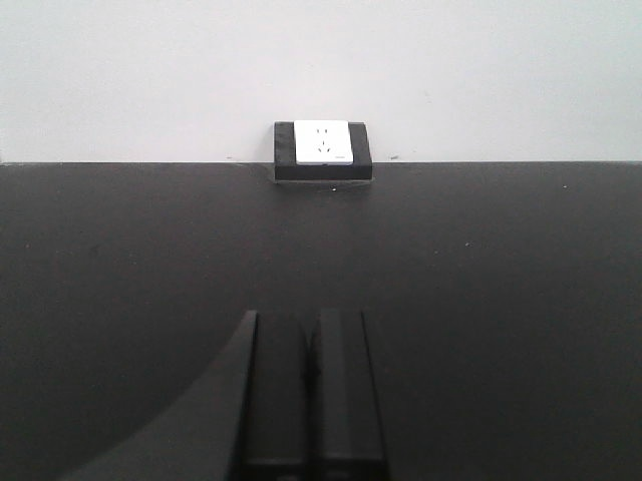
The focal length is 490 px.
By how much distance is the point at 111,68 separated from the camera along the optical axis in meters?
0.739

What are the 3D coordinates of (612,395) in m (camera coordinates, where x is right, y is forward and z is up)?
(0.214, 0.350, -0.124)

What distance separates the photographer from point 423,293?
0.466 m

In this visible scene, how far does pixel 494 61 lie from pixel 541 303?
1.557 feet

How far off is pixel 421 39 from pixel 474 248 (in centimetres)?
37.4

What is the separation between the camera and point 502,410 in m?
0.334

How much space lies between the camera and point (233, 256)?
52.5cm

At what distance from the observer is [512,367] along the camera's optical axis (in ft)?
1.229

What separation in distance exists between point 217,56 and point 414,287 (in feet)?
1.562

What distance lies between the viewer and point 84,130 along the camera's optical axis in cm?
77.4

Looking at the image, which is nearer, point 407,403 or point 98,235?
point 407,403

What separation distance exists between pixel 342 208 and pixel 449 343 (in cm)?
28.6

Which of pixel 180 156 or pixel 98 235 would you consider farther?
pixel 180 156

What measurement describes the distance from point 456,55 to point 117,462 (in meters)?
0.811

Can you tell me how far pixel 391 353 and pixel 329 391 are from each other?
316 millimetres

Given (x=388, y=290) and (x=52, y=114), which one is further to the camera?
(x=52, y=114)

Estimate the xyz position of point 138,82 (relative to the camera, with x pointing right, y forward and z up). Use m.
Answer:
(-0.255, 0.752, 0.205)

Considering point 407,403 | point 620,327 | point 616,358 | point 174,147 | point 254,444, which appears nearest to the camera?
point 254,444

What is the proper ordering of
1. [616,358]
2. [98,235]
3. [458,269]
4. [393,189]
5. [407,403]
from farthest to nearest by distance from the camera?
[393,189] > [98,235] > [458,269] > [616,358] > [407,403]

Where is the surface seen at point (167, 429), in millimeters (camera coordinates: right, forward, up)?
(-22, 79, -33)

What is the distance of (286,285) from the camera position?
0.473 metres

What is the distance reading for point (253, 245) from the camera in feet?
1.800

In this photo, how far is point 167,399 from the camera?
33.6cm
